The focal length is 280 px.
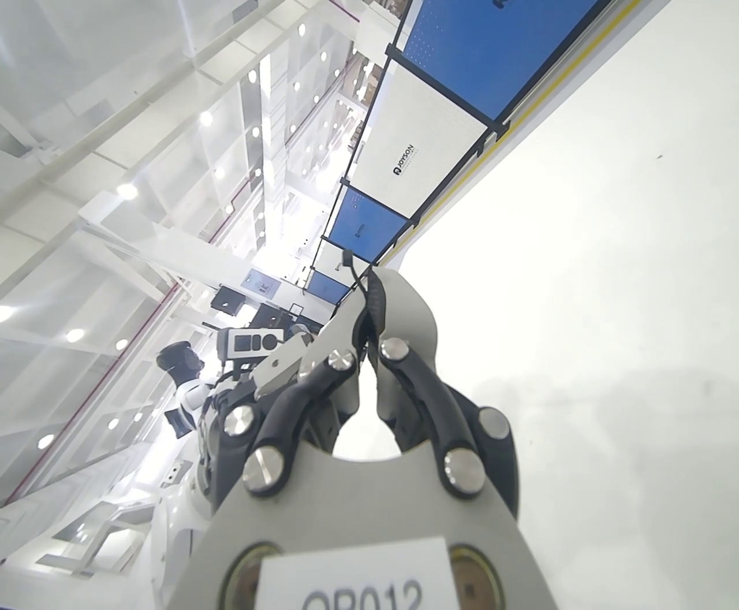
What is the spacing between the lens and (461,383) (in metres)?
0.29

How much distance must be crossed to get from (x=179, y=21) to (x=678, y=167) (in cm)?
879.6

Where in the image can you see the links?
(426, 399)

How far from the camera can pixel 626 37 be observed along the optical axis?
123.6 centimetres

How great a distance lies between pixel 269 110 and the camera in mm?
7255

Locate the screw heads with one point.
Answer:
(462, 465)

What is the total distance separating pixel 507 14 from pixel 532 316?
2.26 metres

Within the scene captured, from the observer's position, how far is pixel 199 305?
302.68 inches

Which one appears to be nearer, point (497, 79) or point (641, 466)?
point (641, 466)

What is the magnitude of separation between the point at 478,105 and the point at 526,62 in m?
0.36

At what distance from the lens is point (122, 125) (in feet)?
16.98

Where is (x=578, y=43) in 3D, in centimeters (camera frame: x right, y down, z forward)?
(124.1, -151.5, 159.1)

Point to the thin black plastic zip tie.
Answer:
(348, 257)

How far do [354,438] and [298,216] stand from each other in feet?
28.17

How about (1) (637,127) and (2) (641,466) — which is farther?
(1) (637,127)

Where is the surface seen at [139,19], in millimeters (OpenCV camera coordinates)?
(-4527, -5171, 4849)

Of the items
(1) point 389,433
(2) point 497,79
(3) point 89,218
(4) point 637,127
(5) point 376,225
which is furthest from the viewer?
(3) point 89,218

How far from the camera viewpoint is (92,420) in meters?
6.44

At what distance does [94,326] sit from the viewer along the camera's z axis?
628.7 cm

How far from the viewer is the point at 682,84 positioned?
8.29 inches
